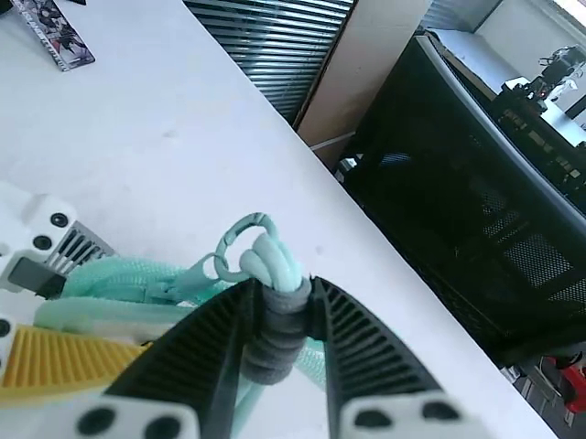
Is point (67, 121) nearer to the point the photo was taken from than point (211, 347)? (Y/N) N
In this picture, how far from the camera is the grey collar @ (273, 343), in centimetres? Answer in a sentence. Its depth is about 12.6 centimetres.
Give the depth of point (233, 102) relative to the camera. [centimetres] Answer in a sentence. It's about 58.5 centimetres away.
So how far is point (91, 93) from the grey collar @ (273, 343), in centimetres? Tell me briefly. About 43.8 centimetres, straight-line.
How far from the camera would you say point (109, 230) is, in centimetres? Tell me briefly. 37.2 centimetres, roughly.
